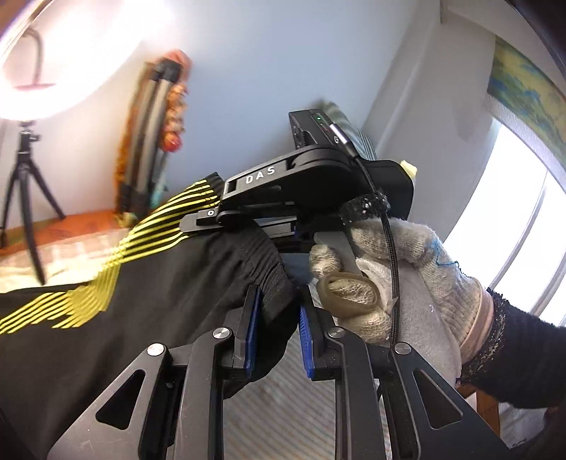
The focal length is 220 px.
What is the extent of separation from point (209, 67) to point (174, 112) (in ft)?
0.47

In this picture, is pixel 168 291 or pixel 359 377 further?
pixel 168 291

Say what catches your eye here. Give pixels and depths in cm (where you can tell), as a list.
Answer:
- tripod [25,184]
- bright ring light [35,53]
- striped pillow [350,131]
- black pants [117,318]: 12.4 cm
- window [513,230]

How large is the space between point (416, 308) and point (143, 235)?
0.748 feet

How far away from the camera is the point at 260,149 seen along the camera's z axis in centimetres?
60.8

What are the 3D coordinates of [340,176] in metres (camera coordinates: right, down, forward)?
(0.033, -0.032, 0.113)

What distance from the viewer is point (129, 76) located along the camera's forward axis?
220 millimetres

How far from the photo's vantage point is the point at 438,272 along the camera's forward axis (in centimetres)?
10.9

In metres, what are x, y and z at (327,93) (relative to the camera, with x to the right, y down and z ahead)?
(0.175, -0.515, 0.657)

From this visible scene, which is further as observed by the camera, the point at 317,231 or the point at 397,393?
the point at 317,231

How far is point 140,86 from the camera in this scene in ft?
0.80

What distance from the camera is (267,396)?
0.20 m

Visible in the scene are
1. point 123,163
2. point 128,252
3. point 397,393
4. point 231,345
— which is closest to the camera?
point 397,393

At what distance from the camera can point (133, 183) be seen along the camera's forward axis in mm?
315

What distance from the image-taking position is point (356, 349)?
0.06 m

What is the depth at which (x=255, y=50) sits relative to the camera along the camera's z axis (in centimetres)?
36.1

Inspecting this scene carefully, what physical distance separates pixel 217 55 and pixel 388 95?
1027 mm

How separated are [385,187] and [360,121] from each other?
3.562ft
